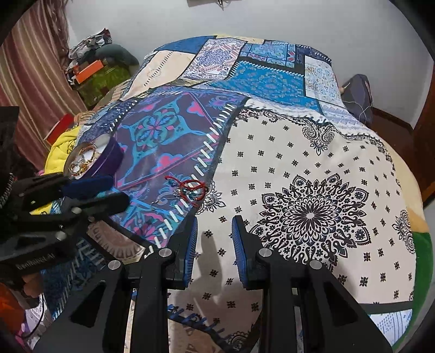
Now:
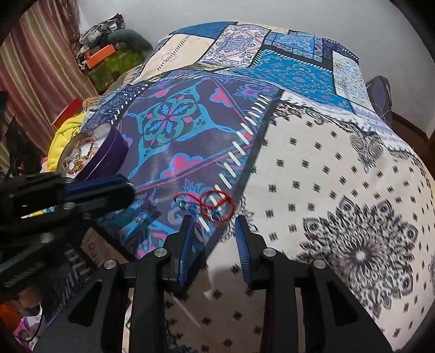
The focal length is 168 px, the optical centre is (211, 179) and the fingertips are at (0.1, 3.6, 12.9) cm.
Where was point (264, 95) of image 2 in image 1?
[230, 104]
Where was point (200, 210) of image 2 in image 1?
[181, 194]
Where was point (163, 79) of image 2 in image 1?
[150, 95]
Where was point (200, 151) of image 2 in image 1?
[180, 151]
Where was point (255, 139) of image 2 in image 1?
[221, 138]
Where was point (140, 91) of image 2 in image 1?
[131, 106]
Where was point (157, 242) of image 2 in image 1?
[149, 219]
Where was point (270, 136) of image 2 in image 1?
[232, 135]
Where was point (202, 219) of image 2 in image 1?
[183, 200]
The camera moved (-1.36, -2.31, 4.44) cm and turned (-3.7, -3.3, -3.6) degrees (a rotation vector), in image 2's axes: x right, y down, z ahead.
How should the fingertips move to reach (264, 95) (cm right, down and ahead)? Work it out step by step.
In image 1: (230, 104)
Lens distortion: too large to triangulate
Estimated depth ≈ 16.9 cm
Right of the camera ≈ 6.0 cm
Down from the camera ≈ -9.7 cm
From the fingertips = (right, down, depth) - fingertips = (6.0, -9.7, 16.9) - (0.1, 3.6, 12.9) = (5.9, -13.3, 4.0) cm
Is that point where the fingertips would close? no
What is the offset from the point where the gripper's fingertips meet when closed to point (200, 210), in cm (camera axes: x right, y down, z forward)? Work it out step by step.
In image 1: (181, 194)
Lens distortion: small
With the camera's turn undone = (181, 194) rotated by (3.7, 3.3, 3.6) degrees = (190, 181)
Disparity in y = 181 - 210 = -29 px
Pixels from centre = 181 - 179 = 2 px
Depth = (focal length × move down - pixels from centre × move ahead) / disparity = (168 × (-2.31) - 2 × 4.44) / (-29) = (-388.08 - 8.88) / (-29) = -396.96 / (-29) = 13.7 cm
Right of the camera = (x - centre x) × depth / focal length = (200 - 211) × 13.7 / 168 = -0.9 cm
Down from the camera = (y - centre y) × depth / focal length = (210 - 179) × 13.7 / 168 = 2.5 cm
From the fingertips = (right, down, depth) - fingertips = (-0.9, 2.5, 13.7) - (0.1, 3.6, 12.9) = (-1.0, -1.1, 0.8) cm
Is that point where the fingertips would close? maybe
